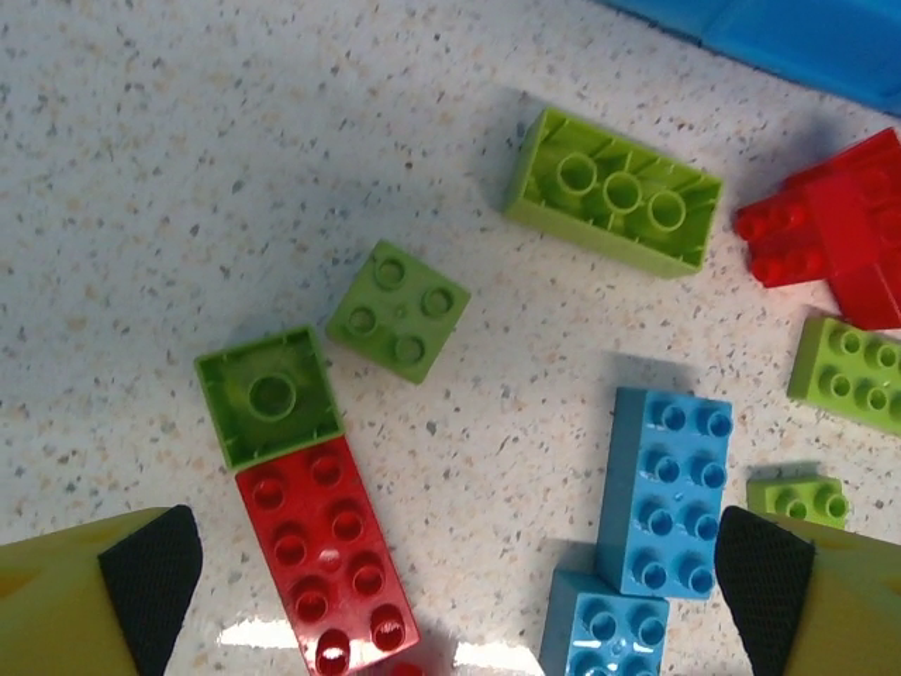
**Question:** left or right of the jaws: the red brick seen at (327, 556)
**Answer:** left

**Question:** How much distance separates the camera from the upturned green square seen at (268, 397)? (Unit: centimetres) Leave out the unit.
**Answer:** 15.1

**Question:** Robot, is the lime brick seen at (614, 190) under 5 centimetres from your finger tips? (yes/no)
**Answer:** No.

**Question:** how far left or right do the fingers have to go to be in line with the upturned green square seen at (268, 397)
(Unit: centimetres)
**Answer:** left 5.3

**Question:** Figure out whether the light-blue brick seen at (665, 490) lies left or right of the hand.
**Answer:** right

